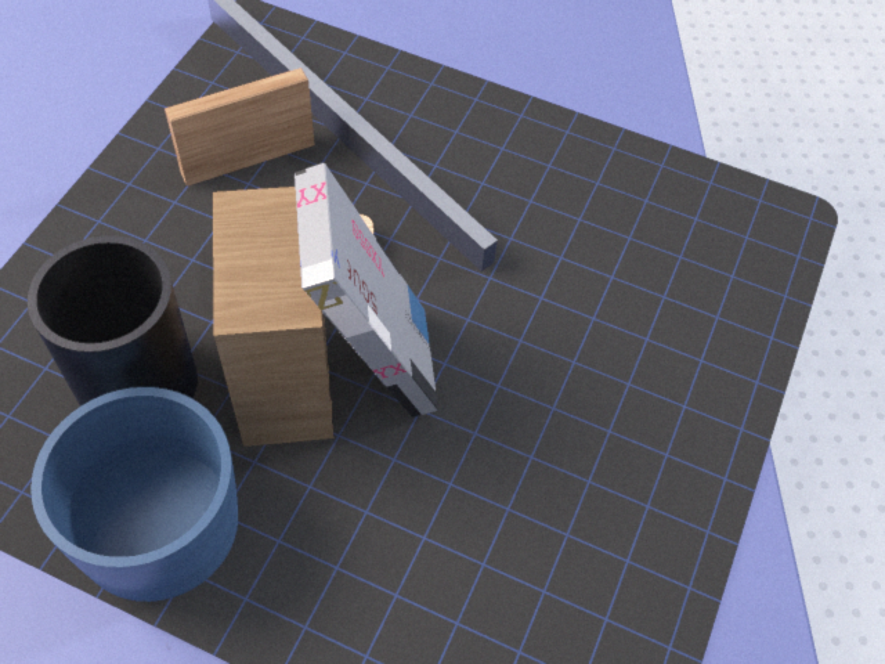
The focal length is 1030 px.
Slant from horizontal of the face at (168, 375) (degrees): 89
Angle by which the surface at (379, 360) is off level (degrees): 90
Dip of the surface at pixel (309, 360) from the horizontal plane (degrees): 90
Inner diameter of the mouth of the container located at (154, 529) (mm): 70
